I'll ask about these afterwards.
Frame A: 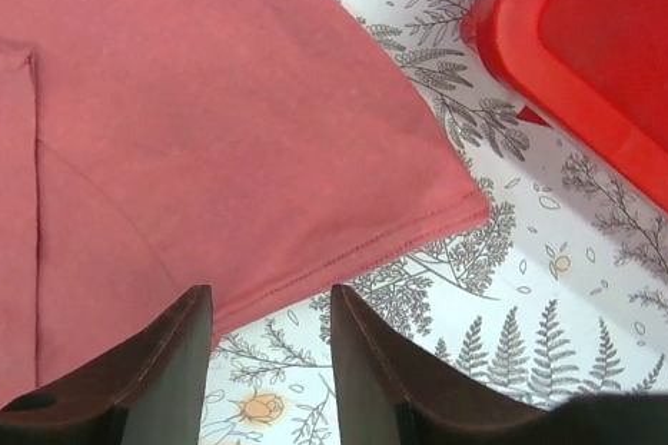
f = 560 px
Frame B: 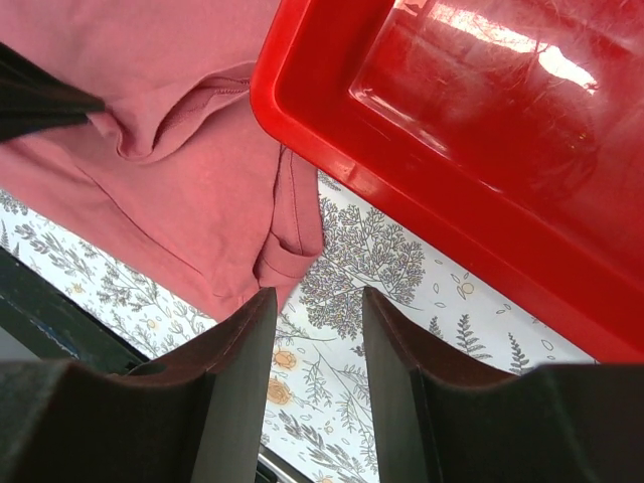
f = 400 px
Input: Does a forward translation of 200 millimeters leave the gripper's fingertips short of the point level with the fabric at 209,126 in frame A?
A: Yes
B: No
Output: B
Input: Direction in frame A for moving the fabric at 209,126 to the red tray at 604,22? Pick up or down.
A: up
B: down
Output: A
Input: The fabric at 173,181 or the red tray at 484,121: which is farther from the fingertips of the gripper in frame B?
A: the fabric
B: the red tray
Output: A
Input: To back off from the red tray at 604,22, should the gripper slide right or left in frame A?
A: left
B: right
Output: A
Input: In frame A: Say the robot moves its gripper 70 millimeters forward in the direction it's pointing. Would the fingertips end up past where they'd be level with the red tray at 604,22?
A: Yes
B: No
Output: B
